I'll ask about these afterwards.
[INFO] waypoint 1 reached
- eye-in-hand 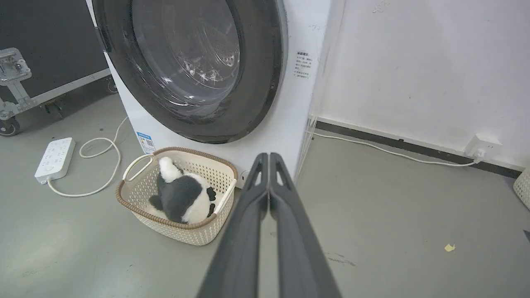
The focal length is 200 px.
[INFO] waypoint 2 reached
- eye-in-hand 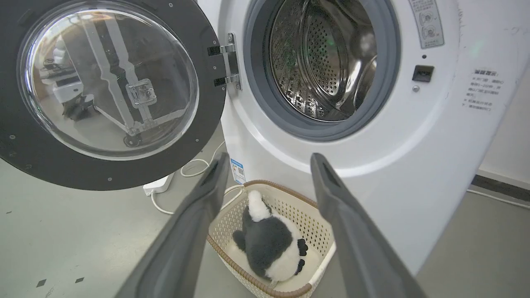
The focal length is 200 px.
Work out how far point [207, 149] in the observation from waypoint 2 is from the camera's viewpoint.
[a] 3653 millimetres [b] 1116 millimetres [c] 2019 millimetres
b
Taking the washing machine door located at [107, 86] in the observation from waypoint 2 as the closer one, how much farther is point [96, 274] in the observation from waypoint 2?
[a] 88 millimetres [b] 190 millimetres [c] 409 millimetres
b
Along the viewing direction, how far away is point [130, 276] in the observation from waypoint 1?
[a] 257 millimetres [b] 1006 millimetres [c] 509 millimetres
c
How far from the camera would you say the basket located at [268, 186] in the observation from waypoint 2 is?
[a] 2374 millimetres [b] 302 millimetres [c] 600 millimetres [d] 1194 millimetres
c
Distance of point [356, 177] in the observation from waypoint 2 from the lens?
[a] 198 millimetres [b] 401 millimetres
b
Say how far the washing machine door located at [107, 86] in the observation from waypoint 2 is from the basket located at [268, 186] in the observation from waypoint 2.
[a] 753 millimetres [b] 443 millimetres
b
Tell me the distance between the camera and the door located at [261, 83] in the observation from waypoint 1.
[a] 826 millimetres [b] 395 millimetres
b
